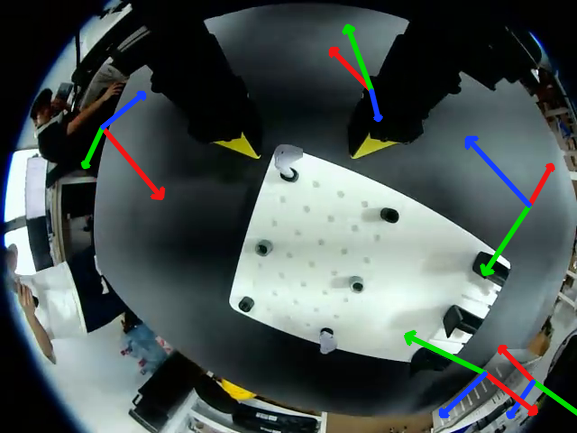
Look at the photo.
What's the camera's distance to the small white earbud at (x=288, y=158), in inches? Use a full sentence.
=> In this image, the depth of the small white earbud at (x=288, y=158) is roughly 4.4 inches.
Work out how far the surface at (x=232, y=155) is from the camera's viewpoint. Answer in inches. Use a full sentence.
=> In this image, the depth of the surface at (x=232, y=155) is roughly 6.2 inches.
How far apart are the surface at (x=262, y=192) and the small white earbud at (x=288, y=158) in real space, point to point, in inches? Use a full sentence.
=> The straight-line distance between the surface at (x=262, y=192) and the small white earbud at (x=288, y=158) is 1.9 inches.
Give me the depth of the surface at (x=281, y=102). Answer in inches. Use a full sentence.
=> The z-distance from the camera to the surface at (x=281, y=102) is 5.6 inches.
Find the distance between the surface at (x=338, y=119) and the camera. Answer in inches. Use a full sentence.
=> In this image, the depth of the surface at (x=338, y=119) is roughly 5.4 inches.
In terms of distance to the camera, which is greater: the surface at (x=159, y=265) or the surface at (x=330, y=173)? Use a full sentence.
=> Of the surface at (x=159, y=265) and the surface at (x=330, y=173), the one sitting further away is the surface at (x=159, y=265).
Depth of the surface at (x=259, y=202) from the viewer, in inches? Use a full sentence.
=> The depth of the surface at (x=259, y=202) is 6.0 inches.
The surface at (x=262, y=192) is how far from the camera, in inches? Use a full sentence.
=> Looking through the camera, the surface at (x=262, y=192) is about 5.9 inches away.
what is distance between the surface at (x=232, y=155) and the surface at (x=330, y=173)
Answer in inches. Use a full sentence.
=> The surface at (x=232, y=155) and the surface at (x=330, y=173) are 3.5 inches apart.
